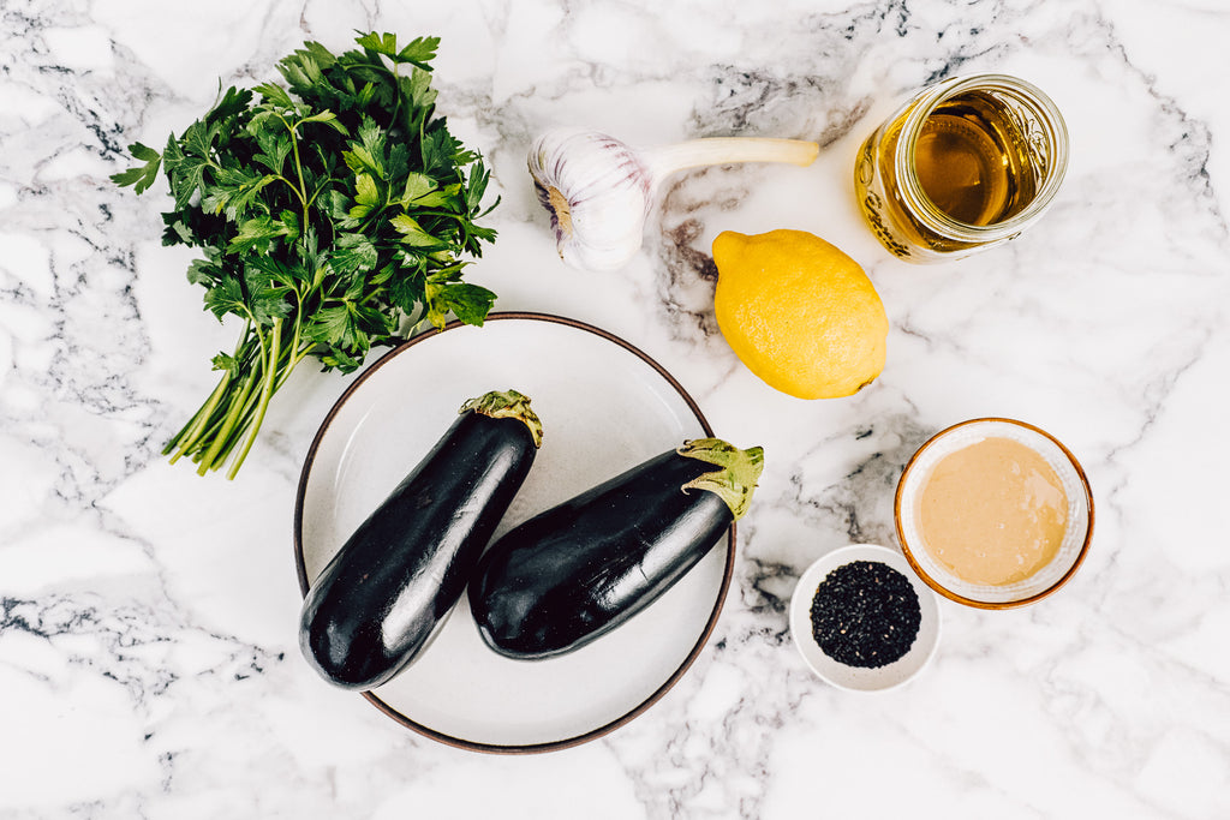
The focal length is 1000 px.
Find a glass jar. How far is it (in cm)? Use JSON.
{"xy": [962, 167], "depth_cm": 49.1}
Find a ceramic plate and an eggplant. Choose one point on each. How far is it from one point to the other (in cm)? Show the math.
Ceramic plate: pixel (572, 458), depth ~ 51.0 cm
Eggplant: pixel (417, 548), depth ~ 44.8 cm
Gap in the image plane ~ 7.7 cm
Depth gap = 51.0 - 44.8 = 6.2 cm
Straight-line distance = sqrt(gap in the image plane**2 + depth gap**2) = sqrt(7.7**2 + 6.2**2) = 9.9 cm
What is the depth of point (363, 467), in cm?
50.1
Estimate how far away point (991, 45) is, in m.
0.518
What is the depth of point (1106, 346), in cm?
53.2
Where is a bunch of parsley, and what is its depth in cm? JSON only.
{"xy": [318, 221], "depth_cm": 44.1}
